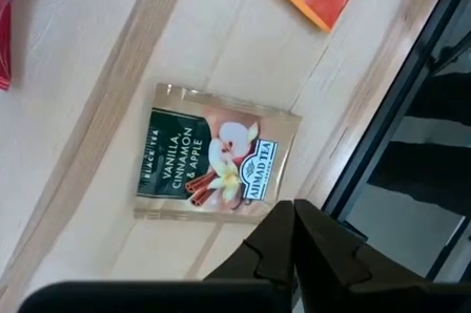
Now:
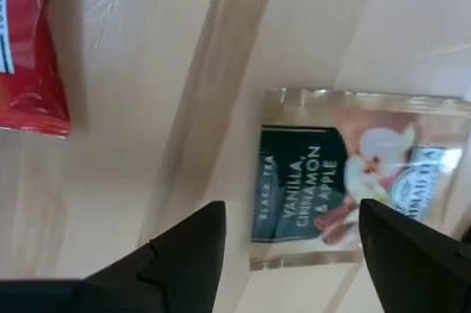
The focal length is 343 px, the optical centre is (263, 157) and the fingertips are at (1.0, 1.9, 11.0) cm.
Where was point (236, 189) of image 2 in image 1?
[129, 151]
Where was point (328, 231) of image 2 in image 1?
[195, 194]
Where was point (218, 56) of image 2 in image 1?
[127, 57]
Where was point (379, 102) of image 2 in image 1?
[234, 105]
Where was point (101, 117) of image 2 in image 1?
[35, 83]
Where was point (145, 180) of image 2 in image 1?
[61, 135]
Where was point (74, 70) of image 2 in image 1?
[21, 47]
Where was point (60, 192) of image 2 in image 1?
out of view
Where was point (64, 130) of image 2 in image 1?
[5, 86]
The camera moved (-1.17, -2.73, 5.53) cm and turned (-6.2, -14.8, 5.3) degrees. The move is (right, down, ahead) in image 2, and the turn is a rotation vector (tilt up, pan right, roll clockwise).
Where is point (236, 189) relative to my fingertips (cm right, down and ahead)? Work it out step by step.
Same point in image 1: (129, 151)
Lens distortion: small
Without the rotation = (129, 151) rotated by (6.2, 14.8, -5.3) degrees = (222, 123)
Parallax in y = 123 − 189 = -66 px
Pixels from centre = 123 − 157 = -34 px
Depth = (focal length × move down − pixels from centre × move ahead) / parallax = (343 × (-2.73) − (-34) × 5.53) / (-66) = (-936.39 − (-188.02)) / (-66) = -748.37 / (-66) = 11.3 cm
Right of the camera = (x − centre x) × depth / focal length = (236 − 263) × 11.3 / 343 = -0.9 cm
Down from the camera = (y − centre y) × depth / focal length = (189 − 157) × 11.3 / 343 = 1.1 cm
From the fingertips = (right, down, depth) − fingertips = (-0.9, 1.1, 11.3) − (1.0, 1.9, 11.0) = (-1.9, -0.8, 0.3) cm
Between the fingers? maybe
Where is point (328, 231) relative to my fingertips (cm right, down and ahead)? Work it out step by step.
Same point in image 1: (195, 194)
Lens distortion: small
Without the rotation = (195, 194) rotated by (6.2, 14.8, -5.3) degrees = (287, 158)
Parallax in y = 158 − 231 = -73 px
Pixels from centre = 158 − 157 = 1 px
Depth = (focal length × move down − pixels from centre × move ahead) / parallax = (343 × (-2.73) − 1 × 5.53) / (-73) = (-936.39 − 5.53) / (-73) = -941.92 / (-73) = 12.9 cm
Right of the camera = (x − centre x) × depth / focal length = (328 − 263) × 12.9 / 343 = 2.4 cm
Down from the camera = (y − centre y) × depth / focal length = (231 − 157) × 12.9 / 343 = 2.8 cm
From the fingertips = (right, down, depth) − fingertips = (2.4, 2.8, 12.9) − (1.0, 1.9, 11.0) = (1.4, 0.9, 1.9) cm
Between the fingers? no
